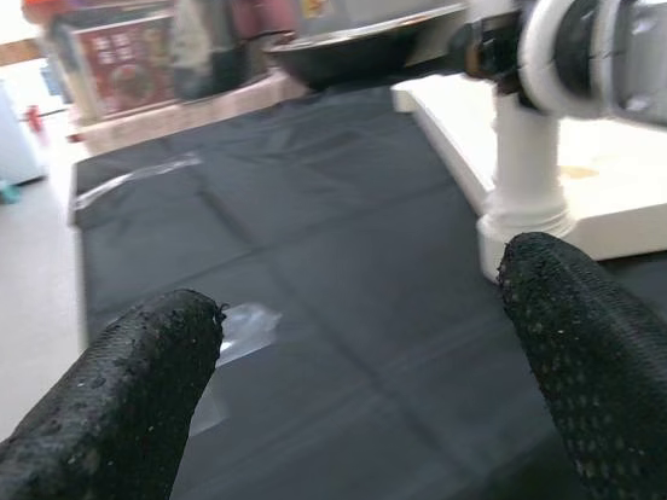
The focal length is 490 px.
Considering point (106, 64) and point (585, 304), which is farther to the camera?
point (106, 64)

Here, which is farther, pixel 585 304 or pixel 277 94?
pixel 277 94

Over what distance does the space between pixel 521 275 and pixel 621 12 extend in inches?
5.35

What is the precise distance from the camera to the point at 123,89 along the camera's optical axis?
1.070 metres

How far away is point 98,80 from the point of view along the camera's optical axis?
1.045 metres

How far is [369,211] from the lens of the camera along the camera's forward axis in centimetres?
44.6

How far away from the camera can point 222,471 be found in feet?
0.756

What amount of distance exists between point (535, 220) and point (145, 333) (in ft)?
0.864

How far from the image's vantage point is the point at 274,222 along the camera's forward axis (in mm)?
459

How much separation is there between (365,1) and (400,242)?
0.660m

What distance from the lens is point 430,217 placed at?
16.52 inches

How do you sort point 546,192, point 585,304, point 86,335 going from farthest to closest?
1. point 86,335
2. point 546,192
3. point 585,304

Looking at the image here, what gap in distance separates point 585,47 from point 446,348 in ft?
0.539

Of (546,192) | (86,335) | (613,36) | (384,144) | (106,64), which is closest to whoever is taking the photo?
(613,36)

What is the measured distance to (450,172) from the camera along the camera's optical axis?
49.7cm

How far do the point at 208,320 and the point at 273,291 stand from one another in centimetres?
26.6

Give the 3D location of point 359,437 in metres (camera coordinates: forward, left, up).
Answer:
(0.237, -0.013, -0.090)

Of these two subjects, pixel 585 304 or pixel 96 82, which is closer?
pixel 585 304

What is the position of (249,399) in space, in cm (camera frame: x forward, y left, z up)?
(27.0, 4.6, -8.2)

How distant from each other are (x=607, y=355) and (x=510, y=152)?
23.3cm

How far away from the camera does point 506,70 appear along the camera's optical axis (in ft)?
0.813

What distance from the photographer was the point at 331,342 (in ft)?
0.991

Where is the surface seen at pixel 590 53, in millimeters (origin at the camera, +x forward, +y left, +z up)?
(193, -99, 76)
